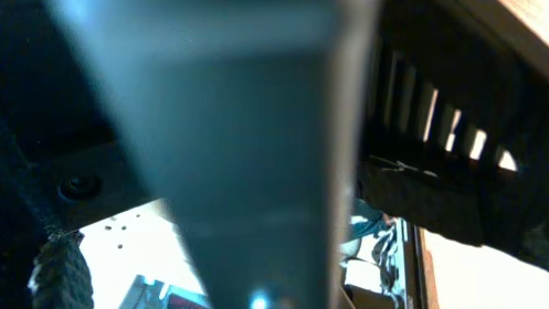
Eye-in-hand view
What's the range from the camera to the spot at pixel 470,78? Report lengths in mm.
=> 40 mm.
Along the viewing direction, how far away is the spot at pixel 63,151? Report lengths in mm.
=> 77 mm.
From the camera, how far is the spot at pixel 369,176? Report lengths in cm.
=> 6.6 cm.
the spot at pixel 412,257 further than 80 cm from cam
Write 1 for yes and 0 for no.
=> 0
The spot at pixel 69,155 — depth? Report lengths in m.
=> 0.076 m.
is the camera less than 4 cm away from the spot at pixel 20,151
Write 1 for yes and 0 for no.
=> 0
